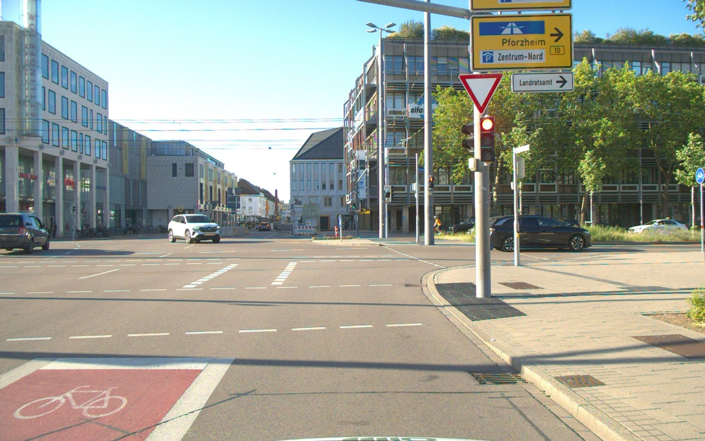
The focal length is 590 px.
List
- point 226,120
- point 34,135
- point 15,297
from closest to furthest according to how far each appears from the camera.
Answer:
1. point 15,297
2. point 226,120
3. point 34,135

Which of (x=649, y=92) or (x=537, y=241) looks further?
(x=649, y=92)

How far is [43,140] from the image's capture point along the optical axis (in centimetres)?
6630

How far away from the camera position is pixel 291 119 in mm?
33954

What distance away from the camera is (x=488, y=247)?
2720 cm

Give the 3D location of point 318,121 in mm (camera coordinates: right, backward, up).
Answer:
(-2304, -34296, 5262)

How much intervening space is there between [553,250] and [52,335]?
22.1 m

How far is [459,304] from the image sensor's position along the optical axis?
1053 cm

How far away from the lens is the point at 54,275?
1593 centimetres

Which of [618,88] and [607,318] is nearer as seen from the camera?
[607,318]

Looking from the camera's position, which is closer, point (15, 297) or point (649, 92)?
point (15, 297)

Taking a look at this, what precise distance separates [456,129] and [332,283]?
45525 mm

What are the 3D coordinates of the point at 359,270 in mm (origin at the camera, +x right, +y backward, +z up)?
(27, -17028, -1461)

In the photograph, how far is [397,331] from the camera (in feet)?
26.5

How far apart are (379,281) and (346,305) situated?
391cm

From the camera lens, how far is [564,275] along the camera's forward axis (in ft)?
48.2

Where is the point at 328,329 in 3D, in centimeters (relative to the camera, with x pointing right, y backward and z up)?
(-40, -807, -146)

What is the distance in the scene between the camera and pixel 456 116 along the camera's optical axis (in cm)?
5748

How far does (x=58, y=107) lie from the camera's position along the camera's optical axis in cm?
7011

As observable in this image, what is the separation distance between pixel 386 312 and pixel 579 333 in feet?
10.3

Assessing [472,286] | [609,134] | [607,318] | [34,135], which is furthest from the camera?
[34,135]

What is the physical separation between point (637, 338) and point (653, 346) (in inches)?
16.6

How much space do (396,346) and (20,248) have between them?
70.3 feet
